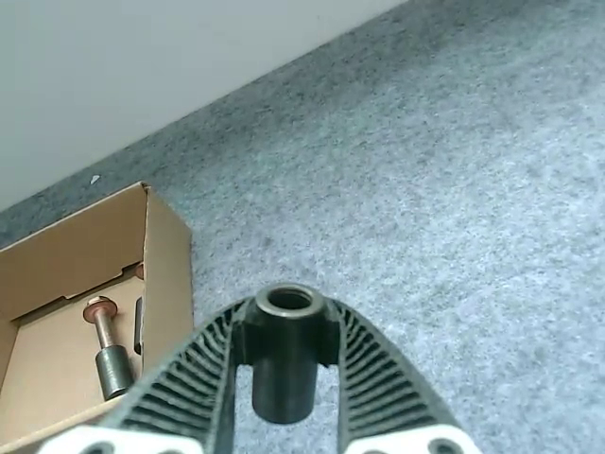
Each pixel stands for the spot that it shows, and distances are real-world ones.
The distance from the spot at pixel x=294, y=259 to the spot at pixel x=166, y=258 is 7.9 cm.
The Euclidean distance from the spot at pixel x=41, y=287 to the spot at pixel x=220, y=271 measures 13.9 cm.
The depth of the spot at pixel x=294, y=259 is 26.7 cm.
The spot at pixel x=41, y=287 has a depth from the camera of 31.1 cm.
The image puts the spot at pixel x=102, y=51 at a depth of 37.6 cm.
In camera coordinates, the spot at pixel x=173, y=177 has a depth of 37.5 cm.
